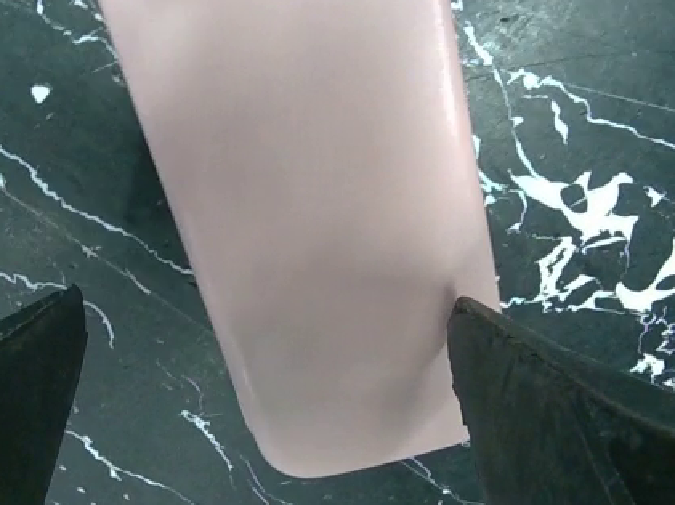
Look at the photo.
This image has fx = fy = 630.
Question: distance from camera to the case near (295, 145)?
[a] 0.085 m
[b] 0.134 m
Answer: [b]

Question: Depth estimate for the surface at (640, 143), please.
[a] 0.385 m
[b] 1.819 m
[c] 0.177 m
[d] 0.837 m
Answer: [c]

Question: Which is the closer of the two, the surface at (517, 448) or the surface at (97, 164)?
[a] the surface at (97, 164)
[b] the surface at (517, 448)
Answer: [b]

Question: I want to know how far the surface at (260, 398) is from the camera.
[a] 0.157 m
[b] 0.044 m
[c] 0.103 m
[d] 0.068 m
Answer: [a]

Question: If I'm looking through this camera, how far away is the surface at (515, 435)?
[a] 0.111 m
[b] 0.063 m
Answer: [a]

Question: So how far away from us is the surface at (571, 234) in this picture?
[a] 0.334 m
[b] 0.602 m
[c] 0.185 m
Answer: [c]

